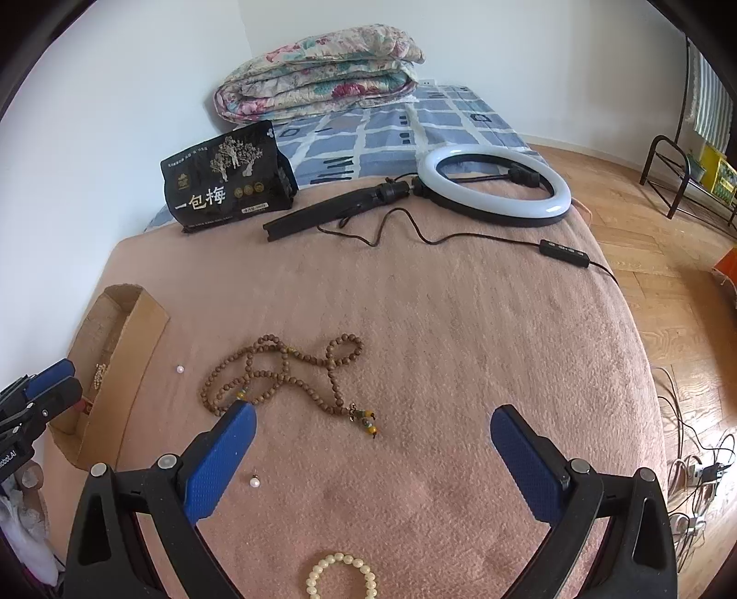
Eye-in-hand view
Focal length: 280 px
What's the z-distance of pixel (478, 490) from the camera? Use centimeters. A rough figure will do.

17 centimeters

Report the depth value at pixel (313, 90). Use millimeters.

716 millimeters

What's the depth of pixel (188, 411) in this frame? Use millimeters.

244 millimeters

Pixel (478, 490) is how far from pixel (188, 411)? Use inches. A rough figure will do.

11 inches

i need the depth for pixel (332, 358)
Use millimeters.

246 millimeters

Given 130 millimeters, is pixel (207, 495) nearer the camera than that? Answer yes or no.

yes

